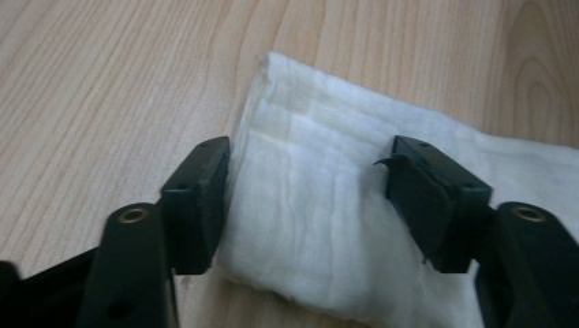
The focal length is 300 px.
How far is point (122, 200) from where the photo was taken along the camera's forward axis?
105mm

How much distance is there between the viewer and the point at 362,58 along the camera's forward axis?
131 mm

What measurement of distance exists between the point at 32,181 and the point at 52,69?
0.05 metres

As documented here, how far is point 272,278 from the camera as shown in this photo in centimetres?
8.2

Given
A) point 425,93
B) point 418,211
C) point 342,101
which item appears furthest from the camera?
point 425,93

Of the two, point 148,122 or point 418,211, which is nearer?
point 418,211

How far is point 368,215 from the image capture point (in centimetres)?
9.0

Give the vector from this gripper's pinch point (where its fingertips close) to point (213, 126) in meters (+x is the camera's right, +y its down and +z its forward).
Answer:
(-0.040, -0.017, 0.005)

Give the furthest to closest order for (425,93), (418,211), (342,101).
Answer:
(425,93) → (342,101) → (418,211)

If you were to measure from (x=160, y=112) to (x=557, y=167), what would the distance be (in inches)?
5.71

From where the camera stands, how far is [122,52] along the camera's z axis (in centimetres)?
12.7

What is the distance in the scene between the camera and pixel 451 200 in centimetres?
6.8

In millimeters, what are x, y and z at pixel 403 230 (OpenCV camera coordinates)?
(34, 20, 88)

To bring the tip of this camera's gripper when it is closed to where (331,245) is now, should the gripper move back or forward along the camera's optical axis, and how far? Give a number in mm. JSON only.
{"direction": "back", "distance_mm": 26}

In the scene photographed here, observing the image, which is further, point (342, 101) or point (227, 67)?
point (227, 67)

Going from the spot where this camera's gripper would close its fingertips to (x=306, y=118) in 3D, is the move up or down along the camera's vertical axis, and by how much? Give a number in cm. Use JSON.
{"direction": "up", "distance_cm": 1.8}

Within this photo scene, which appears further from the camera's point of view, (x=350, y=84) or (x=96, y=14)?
(x=96, y=14)

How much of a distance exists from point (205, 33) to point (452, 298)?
0.14 m

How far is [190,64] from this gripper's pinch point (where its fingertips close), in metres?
0.07

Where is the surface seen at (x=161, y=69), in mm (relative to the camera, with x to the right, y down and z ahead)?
(-54, -40, 125)

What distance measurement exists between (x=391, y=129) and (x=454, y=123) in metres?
0.03

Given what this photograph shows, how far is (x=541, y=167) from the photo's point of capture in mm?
99

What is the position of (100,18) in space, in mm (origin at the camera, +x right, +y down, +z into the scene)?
(-85, -66, 133)

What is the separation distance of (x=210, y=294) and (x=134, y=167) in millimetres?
54

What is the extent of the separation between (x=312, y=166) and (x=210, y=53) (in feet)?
0.23

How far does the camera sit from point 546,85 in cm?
13.0

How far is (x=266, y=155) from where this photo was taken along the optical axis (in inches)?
3.77
